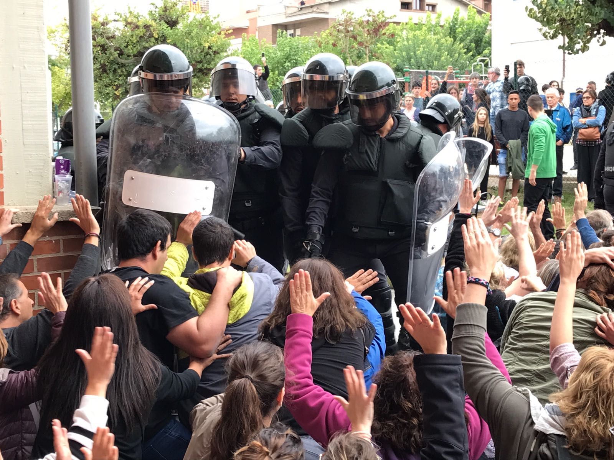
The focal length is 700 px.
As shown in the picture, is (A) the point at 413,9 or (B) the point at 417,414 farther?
(A) the point at 413,9

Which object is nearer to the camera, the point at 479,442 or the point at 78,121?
the point at 479,442

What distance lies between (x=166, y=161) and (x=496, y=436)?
91.6 inches

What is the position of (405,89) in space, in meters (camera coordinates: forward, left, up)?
(17.91, -2.54, 3.61)

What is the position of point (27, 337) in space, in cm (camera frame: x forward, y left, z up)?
(263, 106, -41)

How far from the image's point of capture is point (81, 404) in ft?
6.24

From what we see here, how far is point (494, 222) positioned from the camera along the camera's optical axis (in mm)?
4121

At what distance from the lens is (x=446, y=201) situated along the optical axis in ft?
12.7

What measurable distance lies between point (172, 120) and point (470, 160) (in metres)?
2.09

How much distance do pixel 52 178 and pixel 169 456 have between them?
1.83m

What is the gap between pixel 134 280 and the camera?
8.76ft

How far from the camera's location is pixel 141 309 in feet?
8.56

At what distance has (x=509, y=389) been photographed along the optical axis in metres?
2.01

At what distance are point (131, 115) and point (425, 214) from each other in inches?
66.0

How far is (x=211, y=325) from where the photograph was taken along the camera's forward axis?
271 centimetres

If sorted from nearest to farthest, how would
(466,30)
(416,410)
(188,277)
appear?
(416,410)
(188,277)
(466,30)

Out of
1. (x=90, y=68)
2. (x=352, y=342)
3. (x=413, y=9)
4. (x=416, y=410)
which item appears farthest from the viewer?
(x=413, y=9)

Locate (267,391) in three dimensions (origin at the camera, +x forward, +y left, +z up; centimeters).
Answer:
(207, 12, -48)

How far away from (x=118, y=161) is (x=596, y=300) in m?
2.43

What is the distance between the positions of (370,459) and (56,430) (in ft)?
2.42

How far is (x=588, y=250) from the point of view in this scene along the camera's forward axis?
269cm

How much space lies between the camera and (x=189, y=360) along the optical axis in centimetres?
288

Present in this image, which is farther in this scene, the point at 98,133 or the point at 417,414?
the point at 98,133
